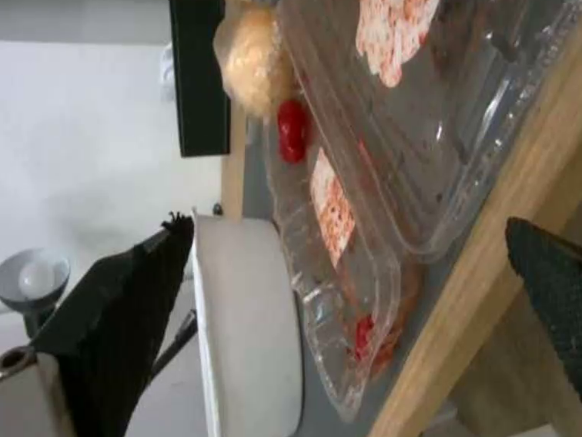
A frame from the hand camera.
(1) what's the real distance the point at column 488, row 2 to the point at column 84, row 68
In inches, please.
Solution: Around 30.7 in, point to point.
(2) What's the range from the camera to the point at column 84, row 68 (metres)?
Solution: About 0.745 m from the camera.
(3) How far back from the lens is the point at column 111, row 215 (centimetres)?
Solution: 94.4 cm or so.
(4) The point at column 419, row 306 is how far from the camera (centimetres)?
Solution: Maybe 18.9 cm.
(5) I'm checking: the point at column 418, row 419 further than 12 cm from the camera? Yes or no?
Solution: yes
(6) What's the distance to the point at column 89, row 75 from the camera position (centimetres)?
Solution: 75.6 cm from the camera.
